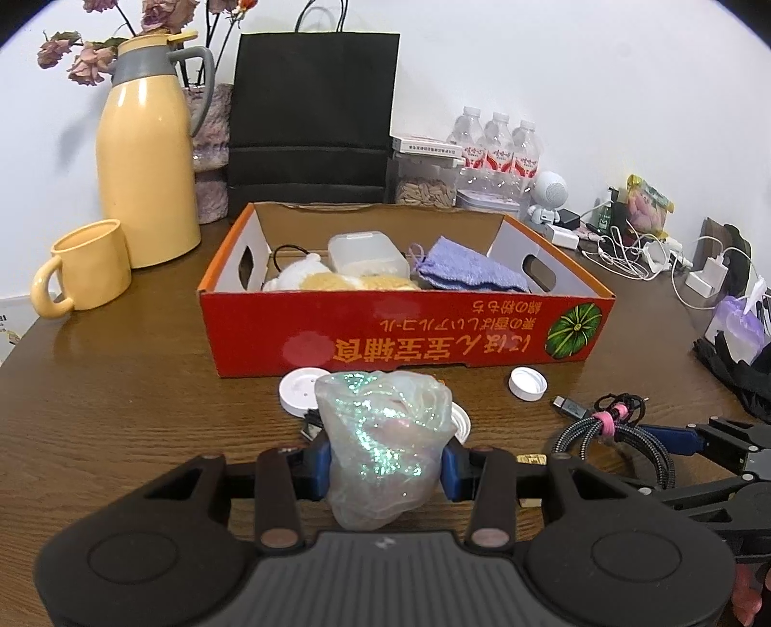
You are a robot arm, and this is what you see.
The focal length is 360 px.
Query: Split the photo with one vertical cut so the plush toy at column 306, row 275 and the yellow mug land in different parts: is the plush toy in the right or left part?
Result: right
Query: Is the x-value of the plush toy larger than that of the yellow mug in the image?
Result: yes
